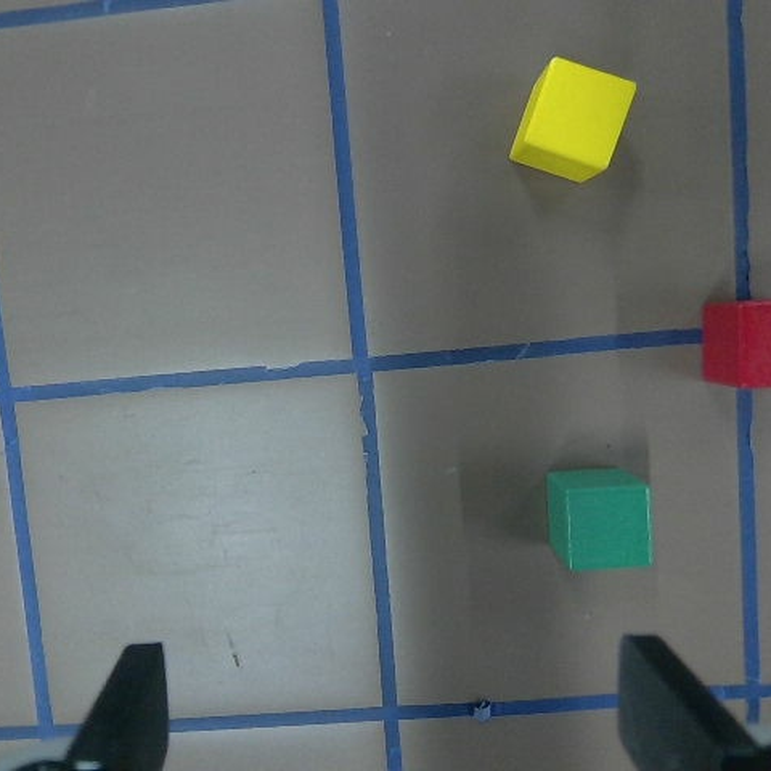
Lateral offset, tool tip to the green cube at (601, 514)?
A. left 145 mm
B. right 145 mm
Answer:
B
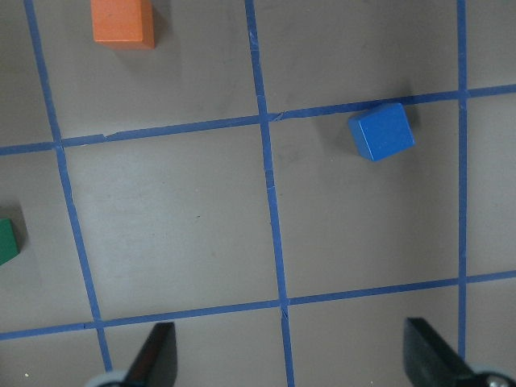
Lateral offset, tool tip to the green cube at (10, 251)?
A. left 315 mm
B. right 315 mm
Answer:
A
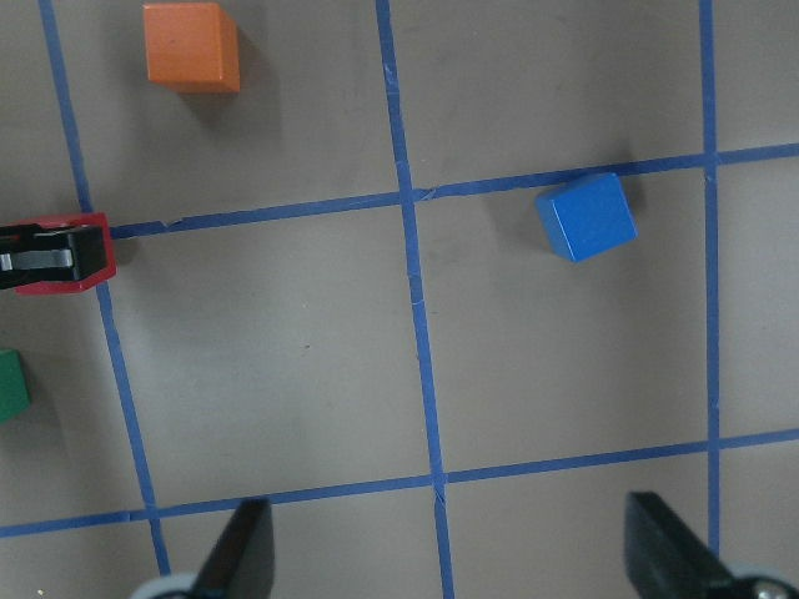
Lateral offset, tool tip to the green cube at (15, 399)?
A. left 316 mm
B. right 316 mm
Answer:
A
